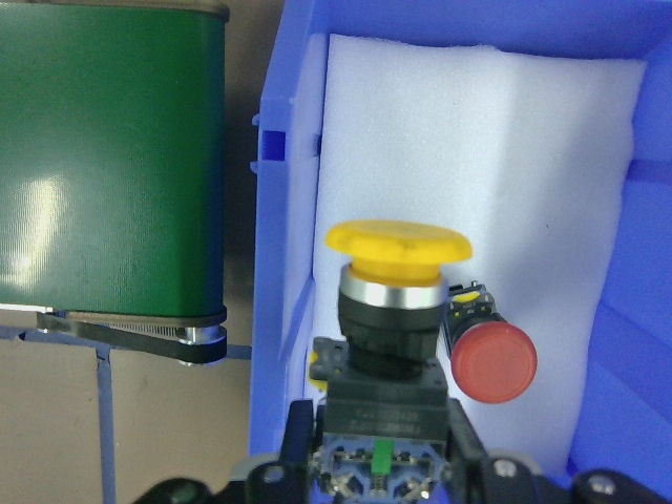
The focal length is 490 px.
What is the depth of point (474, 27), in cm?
24.9
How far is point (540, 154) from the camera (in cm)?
27.0
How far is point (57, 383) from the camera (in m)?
0.347
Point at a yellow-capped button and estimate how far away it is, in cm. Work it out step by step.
Pixel: (395, 252)
Edge pixels: (336, 250), (470, 256)
Apparent span = √((470 - 336)² + (256 - 250)²) = 134 px
Physical span ≈ 3.9 cm
Distance = focal length × physical span / apparent span = 490 × 3.9 / 134 = 14.3 cm
